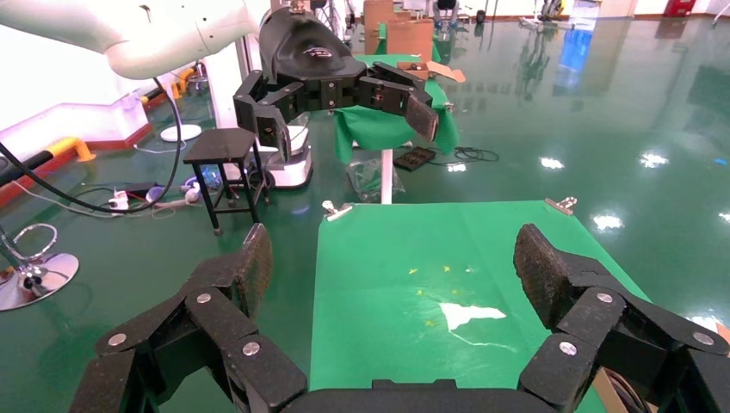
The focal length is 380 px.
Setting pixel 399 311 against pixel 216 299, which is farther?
pixel 399 311

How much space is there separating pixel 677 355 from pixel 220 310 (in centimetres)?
10.8

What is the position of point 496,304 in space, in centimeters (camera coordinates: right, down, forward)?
(23.0, 16.7, 67.0)

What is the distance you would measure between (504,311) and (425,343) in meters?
0.158

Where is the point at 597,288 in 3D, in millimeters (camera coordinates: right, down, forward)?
(62, 21, 101)

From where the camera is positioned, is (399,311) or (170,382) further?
(399,311)

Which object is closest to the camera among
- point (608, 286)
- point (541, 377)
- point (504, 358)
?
point (541, 377)

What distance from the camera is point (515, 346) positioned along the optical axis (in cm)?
59.4

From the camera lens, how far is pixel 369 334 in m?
0.621

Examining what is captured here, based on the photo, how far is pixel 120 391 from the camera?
72 millimetres

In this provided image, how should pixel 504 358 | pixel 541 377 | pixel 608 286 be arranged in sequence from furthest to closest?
1. pixel 504 358
2. pixel 608 286
3. pixel 541 377

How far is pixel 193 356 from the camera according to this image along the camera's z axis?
0.096m

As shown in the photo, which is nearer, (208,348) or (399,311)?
(208,348)

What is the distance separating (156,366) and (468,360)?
562mm

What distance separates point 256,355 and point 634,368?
92 mm

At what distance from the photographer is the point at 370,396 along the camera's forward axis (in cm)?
6.8

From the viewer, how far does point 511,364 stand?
570mm

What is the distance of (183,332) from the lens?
0.093 metres

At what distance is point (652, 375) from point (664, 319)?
1.4 cm

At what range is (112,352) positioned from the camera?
8.2 cm

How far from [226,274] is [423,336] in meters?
0.555

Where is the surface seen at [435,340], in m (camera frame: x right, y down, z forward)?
(0.110, 0.210, 0.608)

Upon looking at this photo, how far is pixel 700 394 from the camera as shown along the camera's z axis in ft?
0.251
